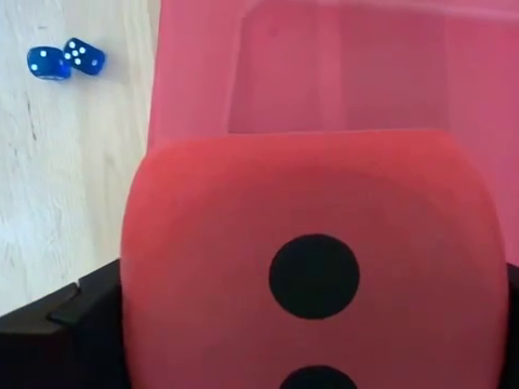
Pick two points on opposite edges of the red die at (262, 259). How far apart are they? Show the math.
Real span ≈ 7.3 cm
Opposite edges: (122, 259), (503, 259)
Apparent span = 503 - 122 = 381 px
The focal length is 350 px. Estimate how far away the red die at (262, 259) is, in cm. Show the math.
Distance = focal length × real span / apparent span = 350 × 7.3 / 381 = 6.7 cm
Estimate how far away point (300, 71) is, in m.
0.17
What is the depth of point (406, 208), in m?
0.06
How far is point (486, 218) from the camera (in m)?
0.07
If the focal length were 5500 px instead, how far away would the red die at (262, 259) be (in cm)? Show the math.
Distance = focal length × real span / apparent span = 5500 × 7.3 / 381 = 105.4 cm
